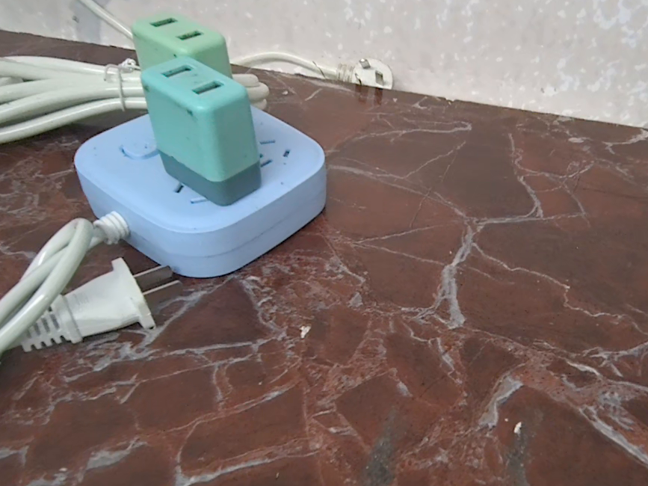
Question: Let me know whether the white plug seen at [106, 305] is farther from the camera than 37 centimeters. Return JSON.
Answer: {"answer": false}

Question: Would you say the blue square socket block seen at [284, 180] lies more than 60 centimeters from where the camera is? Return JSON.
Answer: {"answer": false}

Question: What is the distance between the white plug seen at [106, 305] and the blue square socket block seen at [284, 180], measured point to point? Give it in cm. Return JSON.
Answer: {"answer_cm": 9.2}

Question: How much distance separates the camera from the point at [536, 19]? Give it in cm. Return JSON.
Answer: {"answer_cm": 39.4}

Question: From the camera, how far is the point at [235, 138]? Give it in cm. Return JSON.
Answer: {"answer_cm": 23.4}

